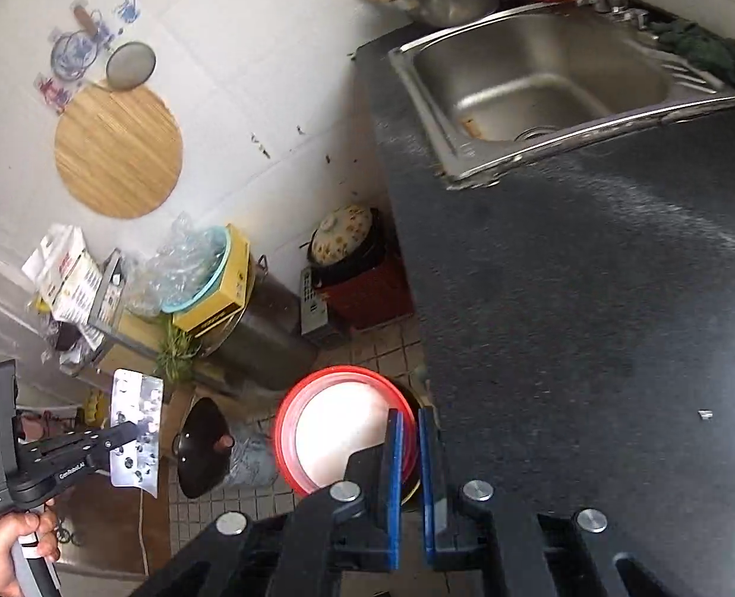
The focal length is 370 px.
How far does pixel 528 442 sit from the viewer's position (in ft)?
0.643

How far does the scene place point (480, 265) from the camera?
0.907 feet

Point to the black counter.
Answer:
[617,299]

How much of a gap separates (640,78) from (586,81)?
0.117 meters

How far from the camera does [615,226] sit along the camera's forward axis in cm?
23.6

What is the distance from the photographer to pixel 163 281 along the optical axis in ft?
3.175

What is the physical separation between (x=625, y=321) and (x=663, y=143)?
216 mm

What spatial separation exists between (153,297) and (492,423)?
3.377 ft

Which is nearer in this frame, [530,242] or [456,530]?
[456,530]

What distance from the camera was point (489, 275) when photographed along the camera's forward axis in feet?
0.881

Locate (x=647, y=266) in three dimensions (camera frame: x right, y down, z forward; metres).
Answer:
(0.203, -0.029, 0.208)

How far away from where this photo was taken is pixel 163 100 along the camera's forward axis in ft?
2.477

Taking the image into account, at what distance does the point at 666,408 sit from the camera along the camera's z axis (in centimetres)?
16.0

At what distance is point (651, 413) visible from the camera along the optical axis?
6.45 inches

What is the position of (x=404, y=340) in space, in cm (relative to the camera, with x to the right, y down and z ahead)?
(12.5, 13.9, 121.5)

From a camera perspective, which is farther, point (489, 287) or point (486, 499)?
point (489, 287)

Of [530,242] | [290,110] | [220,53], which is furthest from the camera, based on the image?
[290,110]

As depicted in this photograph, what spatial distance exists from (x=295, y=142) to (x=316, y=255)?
36.9 cm
